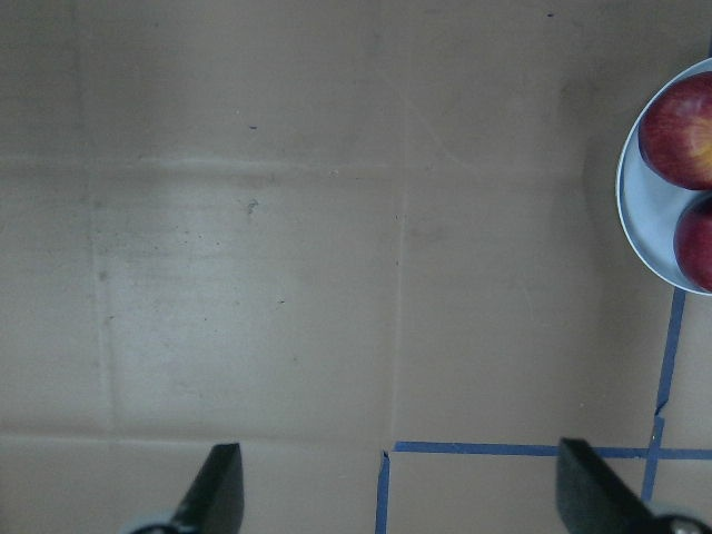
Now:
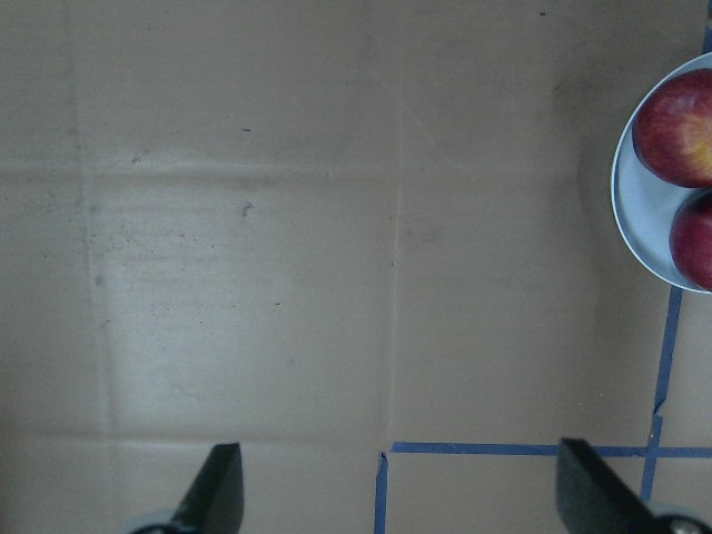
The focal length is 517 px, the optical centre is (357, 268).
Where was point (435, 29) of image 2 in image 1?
[443, 29]
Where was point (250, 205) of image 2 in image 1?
[256, 202]
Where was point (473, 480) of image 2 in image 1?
[475, 480]
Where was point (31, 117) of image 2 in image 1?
[37, 111]
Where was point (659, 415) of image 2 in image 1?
[660, 417]
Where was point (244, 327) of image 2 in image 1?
[247, 325]
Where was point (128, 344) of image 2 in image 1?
[131, 340]
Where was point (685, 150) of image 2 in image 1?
[692, 152]
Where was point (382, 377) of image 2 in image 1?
[385, 376]
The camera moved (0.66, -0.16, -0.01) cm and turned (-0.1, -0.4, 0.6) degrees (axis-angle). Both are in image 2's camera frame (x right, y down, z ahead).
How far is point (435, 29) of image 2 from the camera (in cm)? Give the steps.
In image 1: (443, 29)
Lens distortion: small
Without the rotation = (443, 29) rotated by (0.1, 0.4, -0.6) degrees = (444, 27)
Disparity in x = 444 - 435 = 9 px, too small to triangulate
Depth: about 38.5 cm
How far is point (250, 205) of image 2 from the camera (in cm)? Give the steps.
In image 1: (256, 202)
Lens distortion: small
Without the rotation = (256, 202) rotated by (0.1, 0.4, -0.6) degrees = (259, 202)
Disparity in x = 259 - 250 = 9 px, too small to triangulate
Depth: about 41.3 cm
